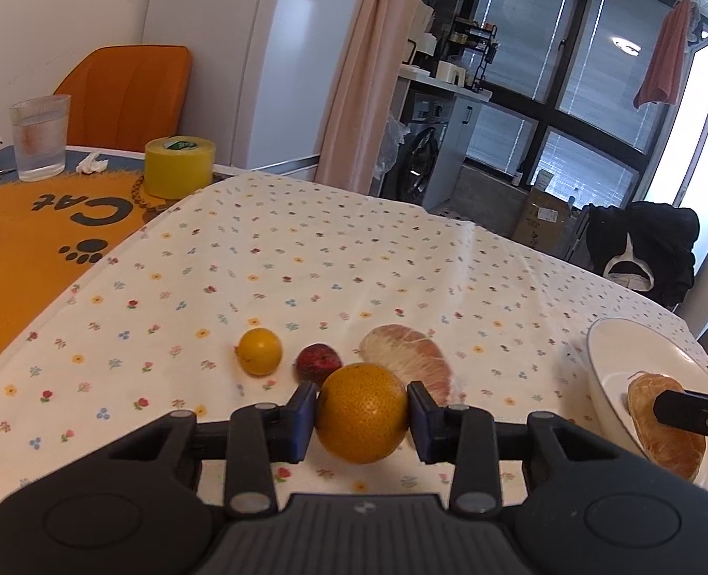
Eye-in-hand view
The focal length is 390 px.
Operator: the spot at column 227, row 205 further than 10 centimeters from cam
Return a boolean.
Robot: true
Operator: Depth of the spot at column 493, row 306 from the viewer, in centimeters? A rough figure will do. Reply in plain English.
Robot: The spot at column 493, row 306 appears at a camera distance of 33 centimeters.
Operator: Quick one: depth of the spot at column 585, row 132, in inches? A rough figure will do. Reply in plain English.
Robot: Measured from the camera, the spot at column 585, row 132 is 84 inches away.
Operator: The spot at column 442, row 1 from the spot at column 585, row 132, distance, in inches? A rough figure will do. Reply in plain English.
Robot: Straight-line distance, the spot at column 442, row 1 to the spot at column 585, row 132: 54 inches.
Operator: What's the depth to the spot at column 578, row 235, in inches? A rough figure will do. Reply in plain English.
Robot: Relative to the camera, the spot at column 578, row 235 sits at a depth of 46 inches.
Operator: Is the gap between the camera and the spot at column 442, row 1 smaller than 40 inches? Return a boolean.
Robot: false
